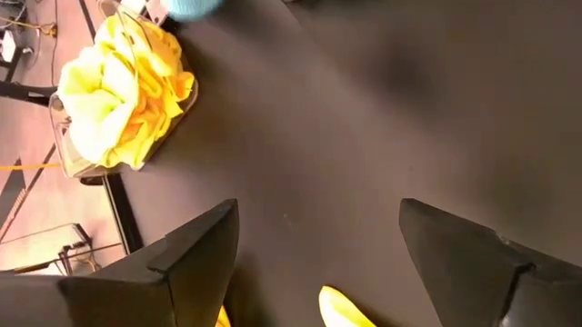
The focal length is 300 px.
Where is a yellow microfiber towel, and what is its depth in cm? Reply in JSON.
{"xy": [125, 83], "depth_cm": 40.2}
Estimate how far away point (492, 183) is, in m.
0.24
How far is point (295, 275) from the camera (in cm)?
34.8
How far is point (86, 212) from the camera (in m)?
2.48
